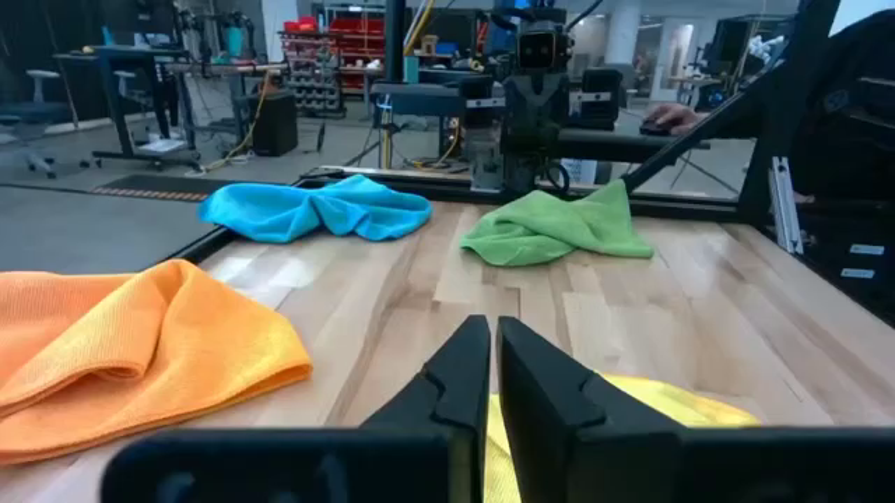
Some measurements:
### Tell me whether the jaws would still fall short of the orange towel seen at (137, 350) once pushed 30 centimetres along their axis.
no

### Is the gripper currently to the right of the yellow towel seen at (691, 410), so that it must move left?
no

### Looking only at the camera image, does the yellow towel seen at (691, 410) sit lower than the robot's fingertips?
Yes.

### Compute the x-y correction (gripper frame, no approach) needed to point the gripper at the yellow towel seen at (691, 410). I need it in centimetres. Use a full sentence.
The in-plane displacement from the gripper axis to the yellow towel seen at (691, 410) amounts to 13.0 centimetres to the right and 11.9 centimetres down.

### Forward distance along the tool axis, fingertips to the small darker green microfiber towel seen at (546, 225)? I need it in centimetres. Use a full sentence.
The remaining forward travel before the fingers are even with the small darker green microfiber towel seen at (546, 225) is 35.9 centimetres.

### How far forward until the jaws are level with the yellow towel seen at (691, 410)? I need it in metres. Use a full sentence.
Only counting the approach direction, the yellow towel seen at (691, 410) is forward of the fingertip plane by 0.121 metres.

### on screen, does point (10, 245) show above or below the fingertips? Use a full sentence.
Point (10, 245) appears above the fingertips in the image.

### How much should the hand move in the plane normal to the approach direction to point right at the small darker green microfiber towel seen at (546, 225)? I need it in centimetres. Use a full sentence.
The alignment correction needed for the small darker green microfiber towel seen at (546, 225) in the gripper's frame is 8.7 centimetres to the right and 7.6 centimetres down.

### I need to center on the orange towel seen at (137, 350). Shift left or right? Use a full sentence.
With the gripper as reference, the orange towel seen at (137, 350) sits to the left.

